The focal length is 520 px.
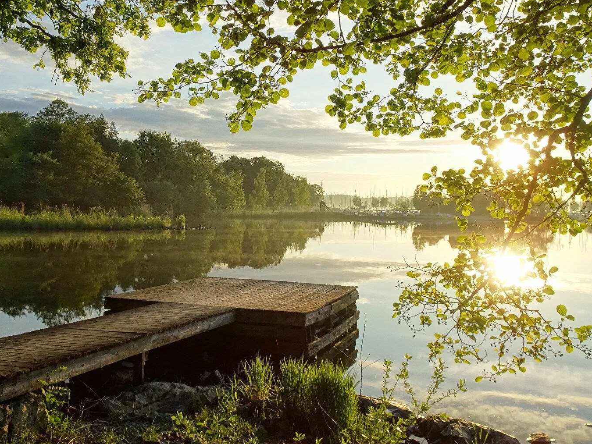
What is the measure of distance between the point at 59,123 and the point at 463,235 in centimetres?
4627

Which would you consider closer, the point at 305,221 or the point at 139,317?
the point at 139,317

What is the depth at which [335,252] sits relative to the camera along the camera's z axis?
25.7m

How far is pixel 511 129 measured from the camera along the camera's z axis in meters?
3.79

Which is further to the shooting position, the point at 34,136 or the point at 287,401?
the point at 34,136

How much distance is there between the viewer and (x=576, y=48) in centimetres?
388

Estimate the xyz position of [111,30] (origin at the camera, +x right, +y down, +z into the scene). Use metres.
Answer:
(-4.00, -4.16, 10.92)

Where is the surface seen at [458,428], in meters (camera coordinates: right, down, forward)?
(1.68, 2.16, 5.66)

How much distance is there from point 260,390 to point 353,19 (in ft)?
13.3

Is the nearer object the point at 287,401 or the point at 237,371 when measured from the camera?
the point at 287,401

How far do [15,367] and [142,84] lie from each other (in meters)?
2.89

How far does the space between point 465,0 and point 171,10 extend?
1.94 m

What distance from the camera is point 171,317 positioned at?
7197 millimetres

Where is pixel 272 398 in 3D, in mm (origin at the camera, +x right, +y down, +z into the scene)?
(-273, 1991, 5887)

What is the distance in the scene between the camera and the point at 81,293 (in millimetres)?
12061

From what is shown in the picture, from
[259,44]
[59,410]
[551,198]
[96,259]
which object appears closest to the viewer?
[259,44]

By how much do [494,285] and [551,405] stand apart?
186 inches

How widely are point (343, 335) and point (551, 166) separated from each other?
705 centimetres

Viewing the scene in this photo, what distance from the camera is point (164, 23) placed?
3.16 meters

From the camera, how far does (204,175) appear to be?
5929cm

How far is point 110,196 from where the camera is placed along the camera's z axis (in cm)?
4137

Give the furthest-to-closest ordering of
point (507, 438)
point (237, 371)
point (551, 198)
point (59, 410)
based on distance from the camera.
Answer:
point (237, 371) → point (507, 438) → point (59, 410) → point (551, 198)

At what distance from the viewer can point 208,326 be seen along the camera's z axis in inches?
289
